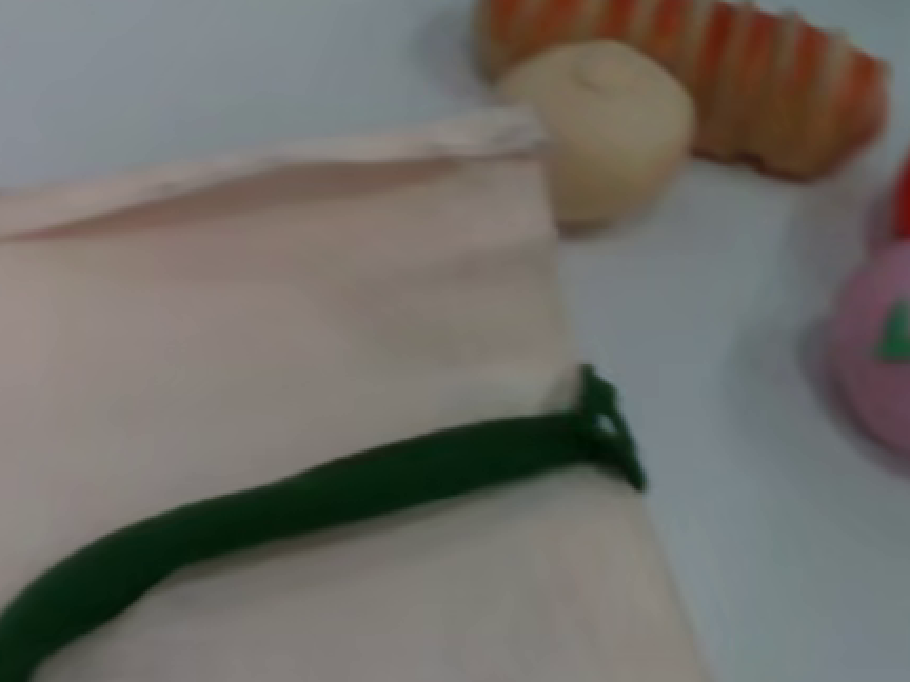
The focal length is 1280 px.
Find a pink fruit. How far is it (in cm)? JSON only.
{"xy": [900, 310], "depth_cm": 32.9}
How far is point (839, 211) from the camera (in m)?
0.420
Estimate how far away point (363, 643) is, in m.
0.278
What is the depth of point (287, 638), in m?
0.277
